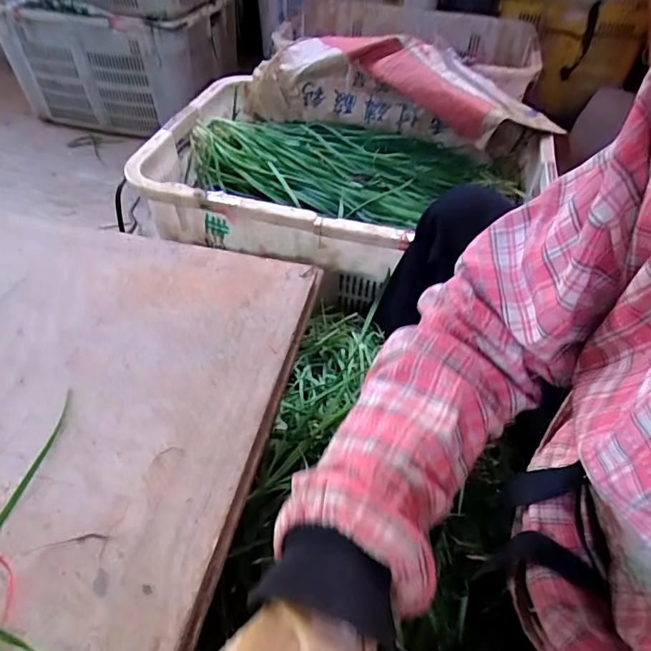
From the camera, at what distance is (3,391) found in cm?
46.9

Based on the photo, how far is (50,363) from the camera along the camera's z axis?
493 millimetres

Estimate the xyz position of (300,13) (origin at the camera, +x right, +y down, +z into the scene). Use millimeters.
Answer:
(-70, -886, 1441)

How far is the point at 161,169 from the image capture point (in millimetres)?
876

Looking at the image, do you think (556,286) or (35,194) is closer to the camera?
(556,286)

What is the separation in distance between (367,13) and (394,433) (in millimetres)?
1656

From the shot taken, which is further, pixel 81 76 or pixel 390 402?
pixel 81 76

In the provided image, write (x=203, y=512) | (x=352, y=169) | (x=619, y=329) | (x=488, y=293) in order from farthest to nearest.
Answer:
1. (x=352, y=169)
2. (x=203, y=512)
3. (x=488, y=293)
4. (x=619, y=329)

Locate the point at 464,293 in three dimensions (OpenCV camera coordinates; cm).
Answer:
(9.1, -2.1, 33.1)

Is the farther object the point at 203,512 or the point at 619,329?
the point at 203,512

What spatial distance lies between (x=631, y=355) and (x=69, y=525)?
40.2 centimetres

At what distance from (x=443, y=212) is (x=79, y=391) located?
1.403 feet

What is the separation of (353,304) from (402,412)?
0.542 m

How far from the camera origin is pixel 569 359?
13.11 inches

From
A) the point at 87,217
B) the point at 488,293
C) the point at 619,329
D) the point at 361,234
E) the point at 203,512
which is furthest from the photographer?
the point at 87,217

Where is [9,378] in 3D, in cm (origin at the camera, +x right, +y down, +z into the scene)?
(-29.8, 5.0, 47.8)

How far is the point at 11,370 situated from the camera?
0.484 m

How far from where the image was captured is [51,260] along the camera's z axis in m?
0.587

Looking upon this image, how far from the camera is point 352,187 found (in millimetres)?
902

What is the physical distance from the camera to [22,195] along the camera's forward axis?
1.331 metres

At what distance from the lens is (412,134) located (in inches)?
39.28

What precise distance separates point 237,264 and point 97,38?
3.698 ft

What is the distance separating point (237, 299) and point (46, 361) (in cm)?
19.7
